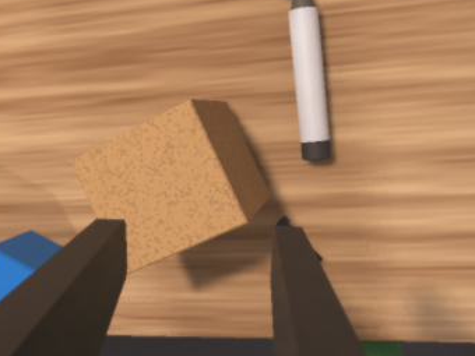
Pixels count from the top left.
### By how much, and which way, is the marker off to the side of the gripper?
Right: 0.043 metres

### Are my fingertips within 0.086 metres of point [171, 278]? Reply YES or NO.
NO

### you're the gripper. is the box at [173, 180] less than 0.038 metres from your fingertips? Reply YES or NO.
NO

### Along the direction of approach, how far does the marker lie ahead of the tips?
0.141 metres

